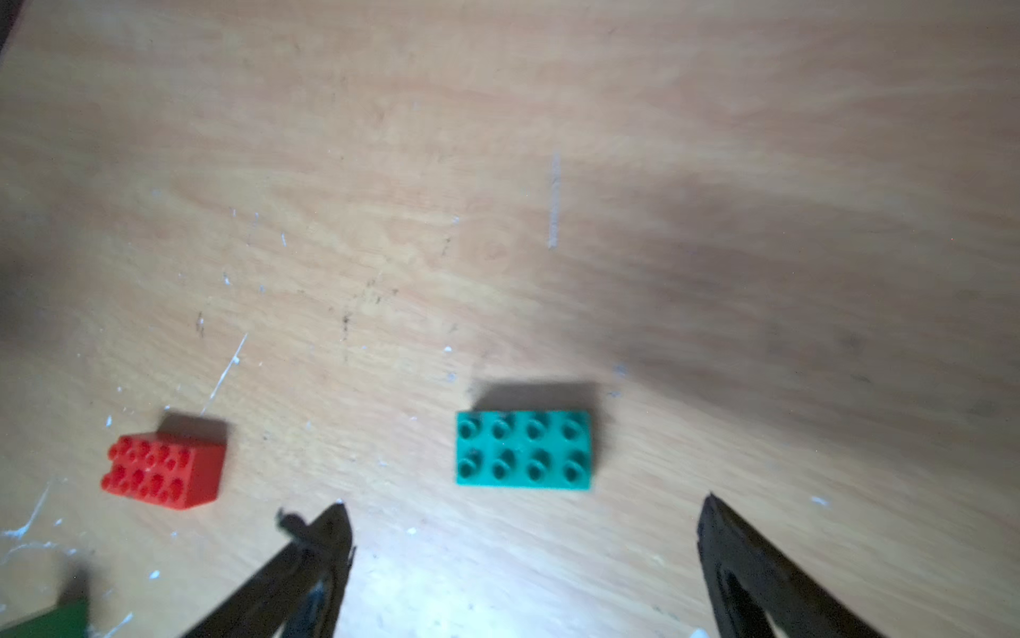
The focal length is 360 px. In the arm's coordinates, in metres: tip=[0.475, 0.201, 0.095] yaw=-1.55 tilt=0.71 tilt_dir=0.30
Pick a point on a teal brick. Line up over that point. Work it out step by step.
Teal brick: at (523, 449)
Going straight down, the gripper lands at: (551, 475)
Error right in the picture ≈ -0.013 m
Error up in the picture ≈ 0.009 m
Picture right, in the arm's axes = (cos(yaw), sin(yaw)) = (cos(-1.55), sin(-1.55)) = (0.021, -1.000)
Picture up, in the arm's axes = (-sin(yaw), cos(yaw)) = (1.000, 0.021)
Move = error right * picture right + error up * picture up = -0.013 * (0.021, -1.000) + 0.009 * (1.000, 0.021) = (0.009, 0.013) m
New position = tip + move = (0.475, 0.201) + (0.009, 0.013) = (0.484, 0.214) m
Length of the move = sqrt(0.009^2 + 0.013^2) = 0.016 m
Lined up before the move (within 0.02 m)? 0.016 < 0.02, so yes
